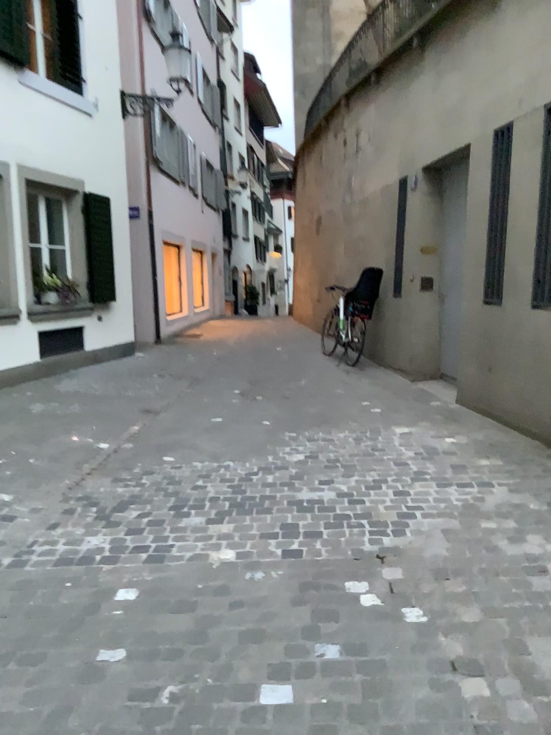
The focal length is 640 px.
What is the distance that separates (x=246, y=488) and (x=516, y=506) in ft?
5.10

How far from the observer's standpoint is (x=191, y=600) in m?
2.63

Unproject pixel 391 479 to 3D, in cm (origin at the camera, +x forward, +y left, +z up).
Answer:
(401, -72, -70)

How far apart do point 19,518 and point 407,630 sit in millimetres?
2326

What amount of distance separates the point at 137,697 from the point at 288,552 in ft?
3.64

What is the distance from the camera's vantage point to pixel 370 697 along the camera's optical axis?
1.99m

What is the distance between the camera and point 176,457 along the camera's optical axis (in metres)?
4.59

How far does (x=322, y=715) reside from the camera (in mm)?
1925

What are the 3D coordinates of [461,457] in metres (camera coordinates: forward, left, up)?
(4.37, -1.26, -0.61)

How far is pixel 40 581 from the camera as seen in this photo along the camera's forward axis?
9.40 ft

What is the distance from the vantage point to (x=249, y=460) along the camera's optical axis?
14.7 feet

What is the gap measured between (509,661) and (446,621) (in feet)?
0.93

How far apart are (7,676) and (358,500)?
205 cm

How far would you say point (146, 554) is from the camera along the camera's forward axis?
3.08m

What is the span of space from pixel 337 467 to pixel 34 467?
83.0 inches

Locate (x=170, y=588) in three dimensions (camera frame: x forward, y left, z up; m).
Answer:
(2.74, 0.45, -0.94)

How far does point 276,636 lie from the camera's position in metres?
2.33

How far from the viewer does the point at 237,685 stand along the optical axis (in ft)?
6.83
